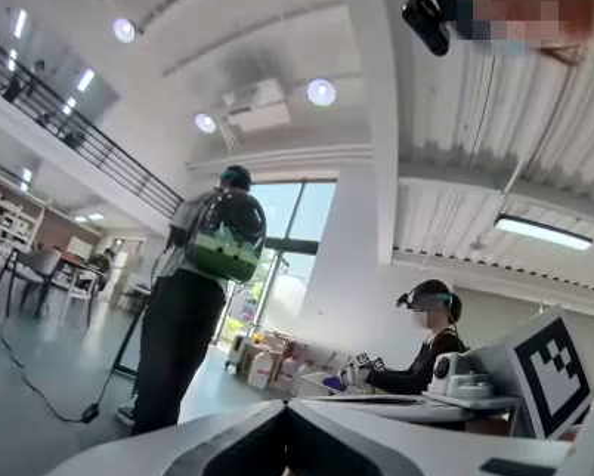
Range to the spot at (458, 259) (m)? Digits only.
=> 3.359
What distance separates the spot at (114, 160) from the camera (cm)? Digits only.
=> 467.2
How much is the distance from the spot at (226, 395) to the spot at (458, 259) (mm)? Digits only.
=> 4003
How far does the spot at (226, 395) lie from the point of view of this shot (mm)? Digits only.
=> 1830
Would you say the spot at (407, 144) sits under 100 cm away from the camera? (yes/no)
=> no
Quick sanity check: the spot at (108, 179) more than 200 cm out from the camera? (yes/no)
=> yes
